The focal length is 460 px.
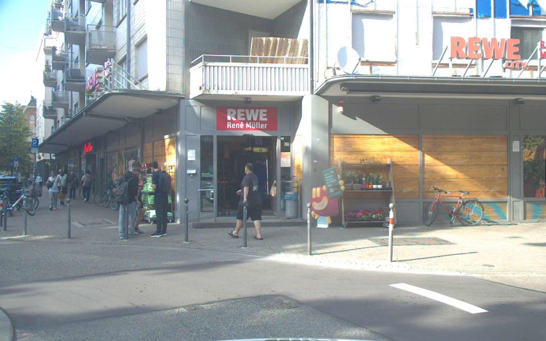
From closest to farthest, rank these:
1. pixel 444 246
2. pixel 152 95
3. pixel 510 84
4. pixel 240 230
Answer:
pixel 444 246 → pixel 240 230 → pixel 510 84 → pixel 152 95

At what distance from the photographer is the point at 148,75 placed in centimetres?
1486

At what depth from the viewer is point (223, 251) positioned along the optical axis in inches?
365

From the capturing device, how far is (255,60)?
42.6 feet

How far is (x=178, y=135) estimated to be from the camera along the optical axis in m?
13.7

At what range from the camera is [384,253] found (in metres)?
8.71

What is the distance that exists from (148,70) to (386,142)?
26.2 ft

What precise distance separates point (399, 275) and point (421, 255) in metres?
1.69

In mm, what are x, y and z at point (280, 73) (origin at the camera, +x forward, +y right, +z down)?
(12928, 91, -2535)

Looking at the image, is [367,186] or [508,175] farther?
[508,175]

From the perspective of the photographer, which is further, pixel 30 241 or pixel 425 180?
pixel 425 180

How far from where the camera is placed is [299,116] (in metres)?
13.6

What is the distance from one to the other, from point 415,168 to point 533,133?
3.73 m

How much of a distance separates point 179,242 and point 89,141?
1993 centimetres

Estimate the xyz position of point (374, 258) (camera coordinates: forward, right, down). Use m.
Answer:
(8.12, 1.72, 1.52)

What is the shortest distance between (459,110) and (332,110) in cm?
374

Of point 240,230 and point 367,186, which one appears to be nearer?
point 240,230

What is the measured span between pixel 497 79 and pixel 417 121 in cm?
244

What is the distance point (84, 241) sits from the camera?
35.3 ft

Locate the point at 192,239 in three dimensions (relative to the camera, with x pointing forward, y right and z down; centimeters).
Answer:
(1060, -195, 157)

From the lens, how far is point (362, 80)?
10962 millimetres

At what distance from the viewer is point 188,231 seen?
11937 millimetres

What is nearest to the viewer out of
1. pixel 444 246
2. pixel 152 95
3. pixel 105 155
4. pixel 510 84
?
pixel 444 246
